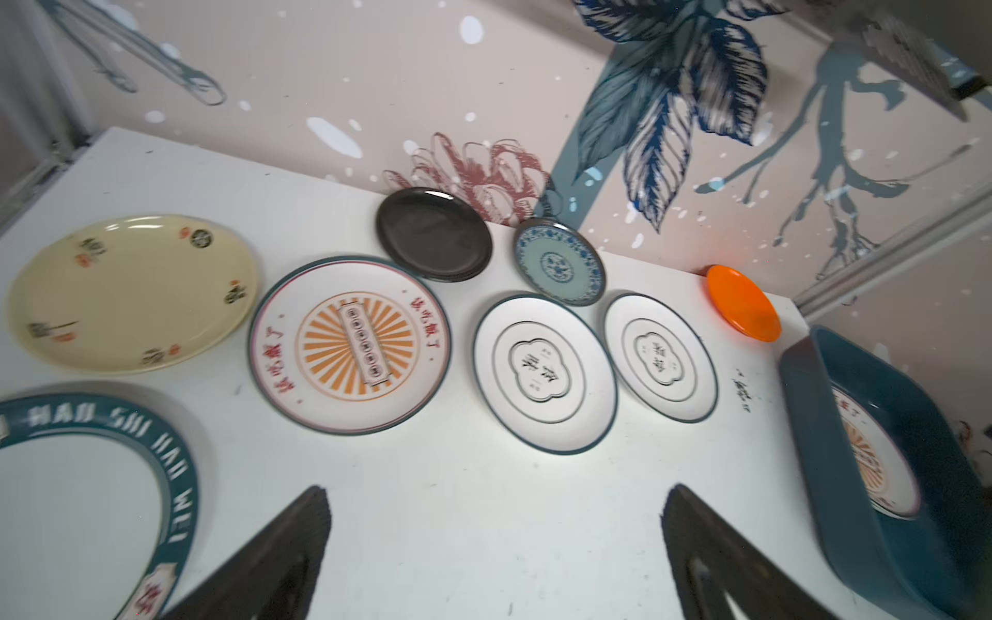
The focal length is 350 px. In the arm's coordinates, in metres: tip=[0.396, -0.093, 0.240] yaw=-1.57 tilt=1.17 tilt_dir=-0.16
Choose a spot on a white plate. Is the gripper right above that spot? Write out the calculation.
White plate: pixel (545, 380)
Spot straight below the gripper: (384, 567)
Error right in the image ≈ 0.150 m
Error up in the image ≈ 0.166 m
Image right, in the arm's axes = (cos(yaw), sin(yaw)) = (cos(-1.57), sin(-1.57)) = (0.001, -1.000)
Image up, in the arm's axes = (-sin(yaw), cos(yaw)) = (1.000, 0.001)
Move = error right × image right + error up × image up = 0.150 × (0.001, -1.000) + 0.166 × (1.000, 0.001) = (0.166, -0.150) m
New position = tip + move = (0.396, -0.093) + (0.166, -0.150) = (0.562, -0.243) m
Length of the move = √(0.166² + (-0.150)²) = 0.224 m
Lined up (within 0.02 m)? 0.224 ≥ 0.02, so no
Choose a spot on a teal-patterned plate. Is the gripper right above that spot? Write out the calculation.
Teal-patterned plate: pixel (559, 263)
Spot straight below the gripper: (384, 567)
Error right in the image ≈ 0.190 m
Error up in the image ≈ 0.345 m
Image right, in the arm's axes = (cos(yaw), sin(yaw)) = (cos(-1.57), sin(-1.57)) = (0.001, -1.000)
Image up, in the arm's axes = (-sin(yaw), cos(yaw)) = (1.000, 0.001)
Move = error right × image right + error up × image up = 0.190 × (0.001, -1.000) + 0.345 × (1.000, 0.001) = (0.345, -0.190) m
New position = tip + move = (0.396, -0.093) + (0.345, -0.190) = (0.741, -0.283) m
Length of the move = √(0.345² + (-0.190)²) = 0.394 m
Lined up (within 0.02 m)? 0.394 ≥ 0.02, so no
